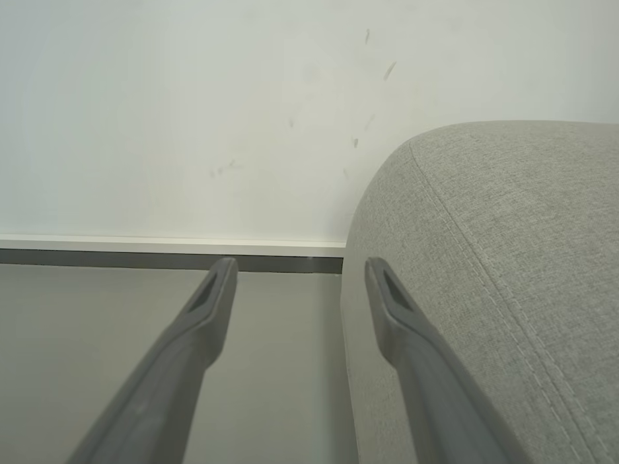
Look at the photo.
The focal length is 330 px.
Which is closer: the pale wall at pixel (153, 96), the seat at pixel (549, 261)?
seat
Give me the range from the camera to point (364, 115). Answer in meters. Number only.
0.428
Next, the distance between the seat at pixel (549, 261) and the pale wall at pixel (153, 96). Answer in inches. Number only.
17.8
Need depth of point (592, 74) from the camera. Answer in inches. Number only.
15.5
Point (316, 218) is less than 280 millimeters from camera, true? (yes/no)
No.
